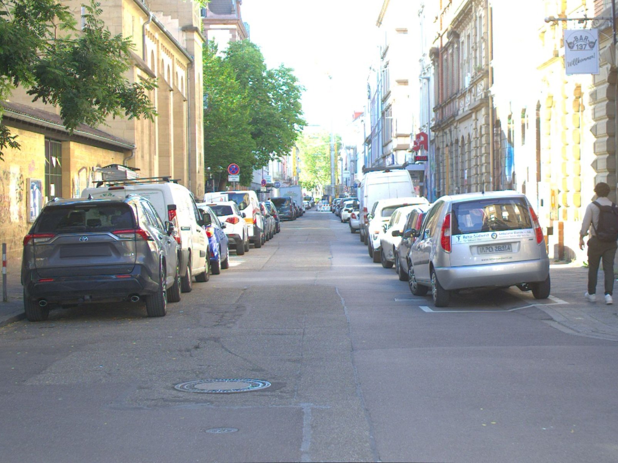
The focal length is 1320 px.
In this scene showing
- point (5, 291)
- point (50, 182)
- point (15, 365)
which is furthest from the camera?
point (50, 182)

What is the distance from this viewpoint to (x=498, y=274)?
18558mm

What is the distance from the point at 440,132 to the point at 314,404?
5267 centimetres

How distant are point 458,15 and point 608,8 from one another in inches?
1195

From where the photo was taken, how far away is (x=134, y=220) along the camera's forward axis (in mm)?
17243

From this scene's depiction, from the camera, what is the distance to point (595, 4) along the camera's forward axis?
26966mm

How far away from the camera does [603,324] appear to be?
16.1 m

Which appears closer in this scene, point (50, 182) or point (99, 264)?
point (99, 264)

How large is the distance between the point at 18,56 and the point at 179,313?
168 inches

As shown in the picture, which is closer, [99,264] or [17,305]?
[99,264]

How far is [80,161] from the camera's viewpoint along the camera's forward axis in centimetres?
3677

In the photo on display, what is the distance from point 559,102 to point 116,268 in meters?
16.7

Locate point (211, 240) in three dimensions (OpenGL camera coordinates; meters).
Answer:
(-1.80, -0.17, -24.53)

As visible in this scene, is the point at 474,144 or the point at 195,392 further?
the point at 474,144

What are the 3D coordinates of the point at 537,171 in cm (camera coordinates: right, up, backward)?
(625, 163, -3605)

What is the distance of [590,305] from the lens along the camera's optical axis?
59.0 feet

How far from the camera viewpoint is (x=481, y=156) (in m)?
49.0

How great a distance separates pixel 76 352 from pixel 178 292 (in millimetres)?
6788

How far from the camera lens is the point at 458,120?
55117mm

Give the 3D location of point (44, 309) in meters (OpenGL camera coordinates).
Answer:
(-3.52, -1.03, -17.70)

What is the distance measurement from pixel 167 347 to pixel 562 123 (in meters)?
19.2

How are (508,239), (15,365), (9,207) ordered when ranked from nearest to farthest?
(15,365) < (508,239) < (9,207)

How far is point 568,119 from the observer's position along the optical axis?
102 feet
